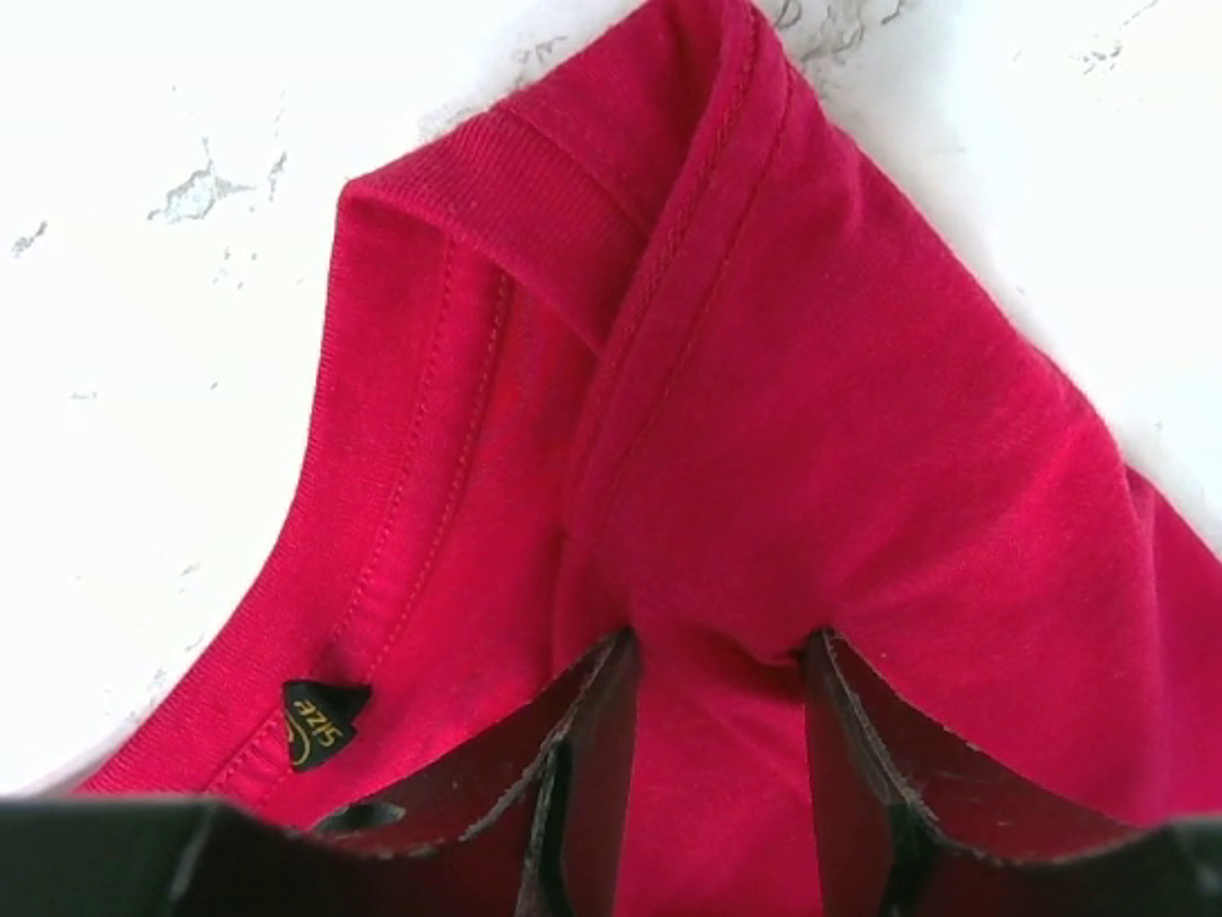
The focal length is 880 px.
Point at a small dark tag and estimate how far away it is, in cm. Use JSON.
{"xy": [319, 711], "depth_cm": 14.1}
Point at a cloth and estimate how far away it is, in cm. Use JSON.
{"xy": [662, 375], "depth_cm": 13.0}
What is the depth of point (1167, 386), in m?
0.155
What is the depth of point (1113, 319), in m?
0.148
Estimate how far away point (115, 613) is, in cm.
13.4
